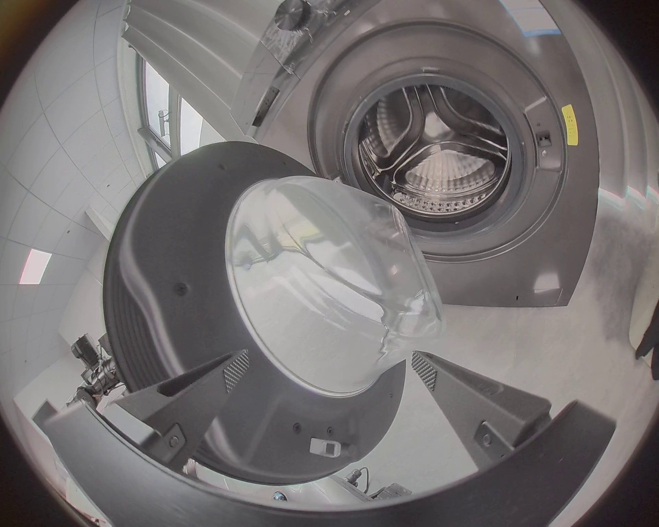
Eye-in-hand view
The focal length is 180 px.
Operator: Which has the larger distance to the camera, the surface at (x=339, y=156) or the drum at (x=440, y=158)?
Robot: The drum at (x=440, y=158).
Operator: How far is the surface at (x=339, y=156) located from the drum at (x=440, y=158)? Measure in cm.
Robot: 37 cm.
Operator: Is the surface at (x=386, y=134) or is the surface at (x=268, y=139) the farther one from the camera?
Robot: The surface at (x=386, y=134).
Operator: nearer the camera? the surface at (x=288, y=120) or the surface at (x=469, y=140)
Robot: The surface at (x=288, y=120).
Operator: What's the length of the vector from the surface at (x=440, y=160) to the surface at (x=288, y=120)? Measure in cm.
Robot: 46 cm.
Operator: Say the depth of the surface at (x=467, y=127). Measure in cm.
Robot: 33 cm.
